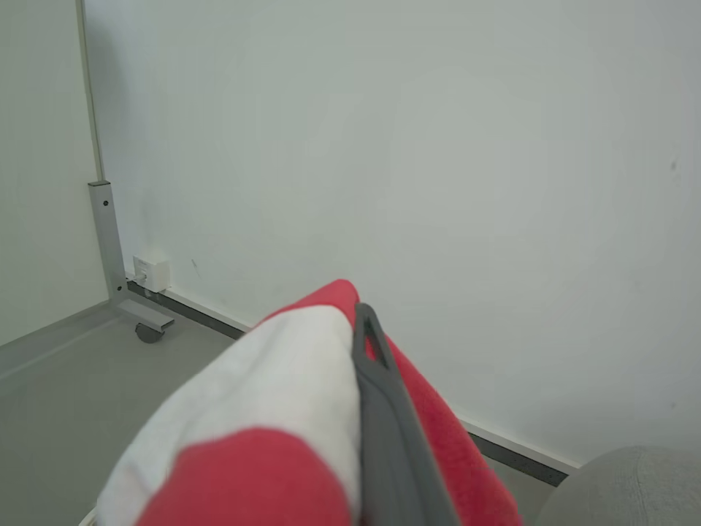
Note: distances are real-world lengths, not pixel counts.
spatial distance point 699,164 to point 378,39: 469 mm
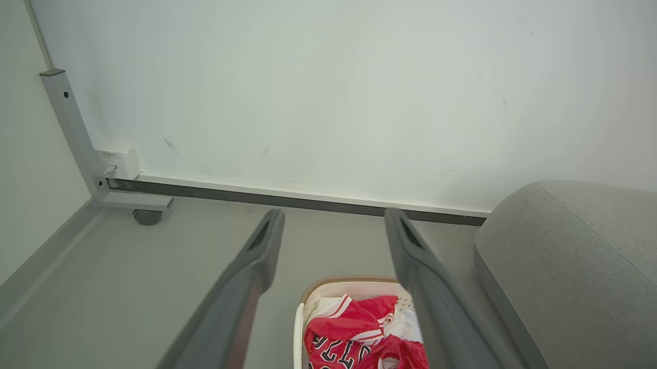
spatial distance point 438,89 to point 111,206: 903 mm
